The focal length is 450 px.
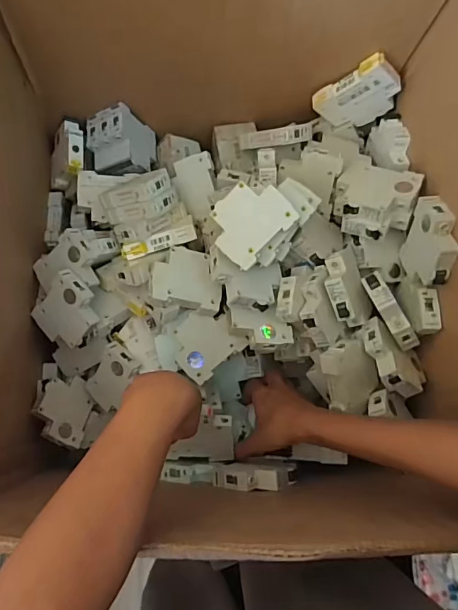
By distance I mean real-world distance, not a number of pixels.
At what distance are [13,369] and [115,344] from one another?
11.2 cm

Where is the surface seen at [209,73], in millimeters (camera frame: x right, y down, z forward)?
(-29, -270, 539)

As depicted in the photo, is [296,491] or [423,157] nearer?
[296,491]

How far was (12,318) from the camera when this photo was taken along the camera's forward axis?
1.419 ft

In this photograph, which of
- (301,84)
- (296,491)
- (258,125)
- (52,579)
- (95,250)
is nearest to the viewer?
(52,579)

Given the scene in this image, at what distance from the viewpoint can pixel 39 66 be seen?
47.6 cm

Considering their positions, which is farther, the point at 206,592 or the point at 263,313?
the point at 263,313

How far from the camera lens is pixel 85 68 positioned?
1.643ft

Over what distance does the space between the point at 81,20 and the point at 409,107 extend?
0.355 meters

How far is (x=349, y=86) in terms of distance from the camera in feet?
1.722

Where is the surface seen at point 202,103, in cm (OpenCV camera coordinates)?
(-4.1, -25.6, 58.3)

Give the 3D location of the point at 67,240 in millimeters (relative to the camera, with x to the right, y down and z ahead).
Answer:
(-181, -71, 478)

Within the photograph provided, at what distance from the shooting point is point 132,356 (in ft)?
1.624

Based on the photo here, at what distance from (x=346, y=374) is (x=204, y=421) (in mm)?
150

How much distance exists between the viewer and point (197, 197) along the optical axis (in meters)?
0.536

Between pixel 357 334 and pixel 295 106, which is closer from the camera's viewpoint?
pixel 357 334

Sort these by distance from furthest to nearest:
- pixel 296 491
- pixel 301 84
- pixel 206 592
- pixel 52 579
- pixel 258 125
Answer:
pixel 258 125
pixel 301 84
pixel 296 491
pixel 206 592
pixel 52 579

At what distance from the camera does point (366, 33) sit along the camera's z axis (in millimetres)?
478

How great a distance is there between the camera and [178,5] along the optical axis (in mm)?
439

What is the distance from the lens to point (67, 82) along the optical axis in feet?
1.671

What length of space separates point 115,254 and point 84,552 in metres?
0.350

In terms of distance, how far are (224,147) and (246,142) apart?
39mm

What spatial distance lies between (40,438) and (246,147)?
0.420 m
